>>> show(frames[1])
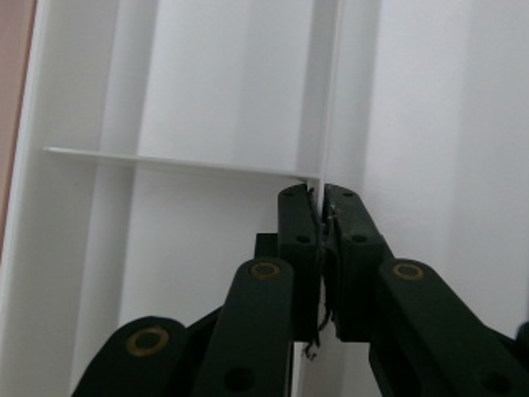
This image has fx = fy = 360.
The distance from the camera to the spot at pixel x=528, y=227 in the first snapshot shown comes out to 13.7 cm.
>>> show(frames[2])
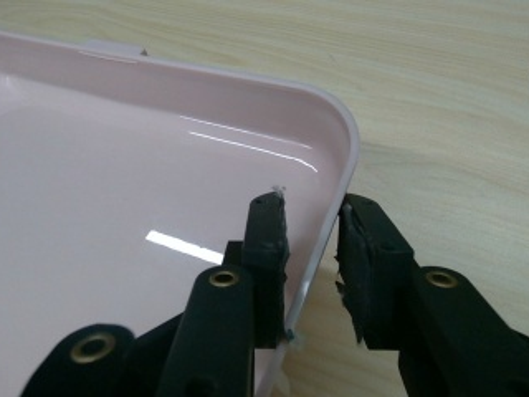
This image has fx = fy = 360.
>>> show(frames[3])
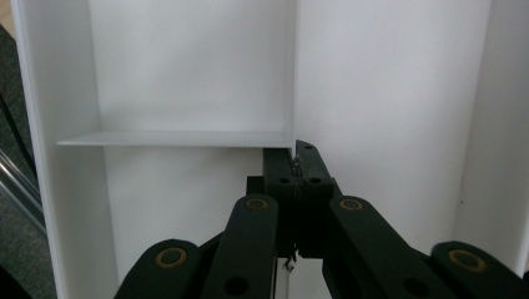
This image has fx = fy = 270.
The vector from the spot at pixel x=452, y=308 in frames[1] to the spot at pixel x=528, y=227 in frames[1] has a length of 10.6 cm.
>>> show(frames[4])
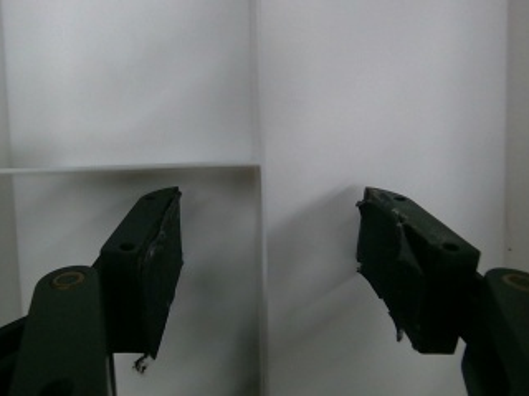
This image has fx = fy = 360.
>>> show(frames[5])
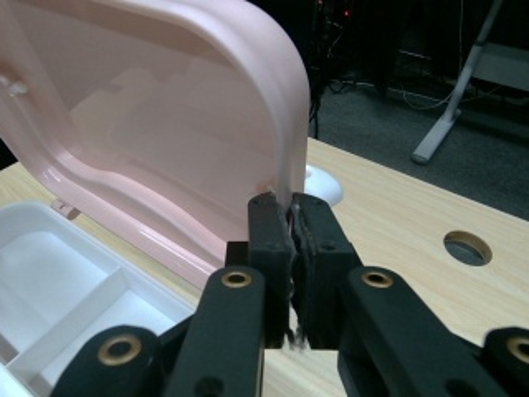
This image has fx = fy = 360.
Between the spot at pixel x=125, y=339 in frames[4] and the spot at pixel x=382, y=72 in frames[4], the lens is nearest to the spot at pixel x=125, y=339 in frames[4].
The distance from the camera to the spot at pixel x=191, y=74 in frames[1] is 16.0 cm.
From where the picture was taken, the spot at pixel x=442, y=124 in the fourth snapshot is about 12.4 cm away.
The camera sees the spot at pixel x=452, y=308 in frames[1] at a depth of 6.1 cm.
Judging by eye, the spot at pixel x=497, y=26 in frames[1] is 14.3 cm from the camera.
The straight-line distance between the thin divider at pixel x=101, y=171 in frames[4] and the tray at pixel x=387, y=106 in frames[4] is 9.7 cm.
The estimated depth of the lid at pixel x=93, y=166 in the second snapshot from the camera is 18.9 cm.
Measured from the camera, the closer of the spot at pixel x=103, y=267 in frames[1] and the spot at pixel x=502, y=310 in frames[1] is the spot at pixel x=502, y=310 in frames[1].
